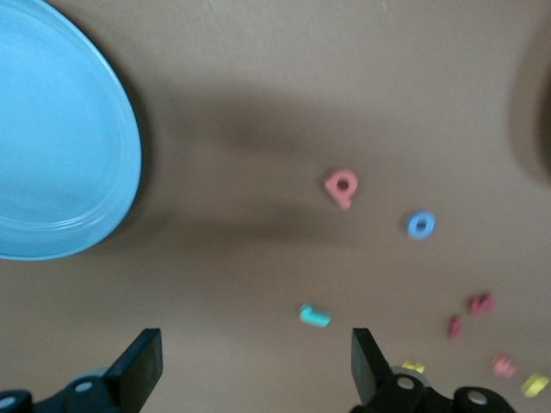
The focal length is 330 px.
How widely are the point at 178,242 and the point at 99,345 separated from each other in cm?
15.1

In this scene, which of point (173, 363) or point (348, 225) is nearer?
point (348, 225)

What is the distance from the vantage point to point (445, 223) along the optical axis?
31.9cm

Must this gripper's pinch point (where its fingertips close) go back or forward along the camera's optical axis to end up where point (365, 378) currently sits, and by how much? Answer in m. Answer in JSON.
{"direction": "back", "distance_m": 0.040}

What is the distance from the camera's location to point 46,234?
0.894 ft

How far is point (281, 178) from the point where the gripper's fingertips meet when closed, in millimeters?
152

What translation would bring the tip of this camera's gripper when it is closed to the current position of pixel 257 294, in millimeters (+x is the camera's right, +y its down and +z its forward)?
(-10, 22, 170)

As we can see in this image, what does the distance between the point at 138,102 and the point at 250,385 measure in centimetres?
32.5

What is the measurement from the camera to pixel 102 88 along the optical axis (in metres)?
0.231

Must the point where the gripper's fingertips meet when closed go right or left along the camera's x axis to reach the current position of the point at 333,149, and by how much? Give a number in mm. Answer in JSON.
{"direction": "right", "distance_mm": 57}

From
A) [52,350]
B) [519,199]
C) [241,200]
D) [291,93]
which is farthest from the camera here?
[52,350]

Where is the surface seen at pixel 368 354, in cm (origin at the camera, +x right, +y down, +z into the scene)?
(3.4, 5.4, 12.4)

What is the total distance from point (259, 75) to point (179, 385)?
34.0cm

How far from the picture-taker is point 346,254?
323mm

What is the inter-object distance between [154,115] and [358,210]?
19.0 centimetres

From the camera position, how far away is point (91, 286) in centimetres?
31.3

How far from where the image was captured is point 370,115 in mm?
271

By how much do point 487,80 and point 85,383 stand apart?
0.323m

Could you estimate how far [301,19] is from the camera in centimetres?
23.8

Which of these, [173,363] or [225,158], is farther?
[173,363]

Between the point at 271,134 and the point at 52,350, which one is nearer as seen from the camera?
the point at 271,134

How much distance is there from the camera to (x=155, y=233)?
297mm

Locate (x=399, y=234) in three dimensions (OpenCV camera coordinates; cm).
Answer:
(11.6, 2.3, 31.9)

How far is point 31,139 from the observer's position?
249 millimetres

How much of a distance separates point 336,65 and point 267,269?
0.622ft

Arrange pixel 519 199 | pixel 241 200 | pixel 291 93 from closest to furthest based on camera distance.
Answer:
pixel 291 93 < pixel 241 200 < pixel 519 199

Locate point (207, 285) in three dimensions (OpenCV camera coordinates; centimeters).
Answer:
(-6.8, 7.3, 32.4)
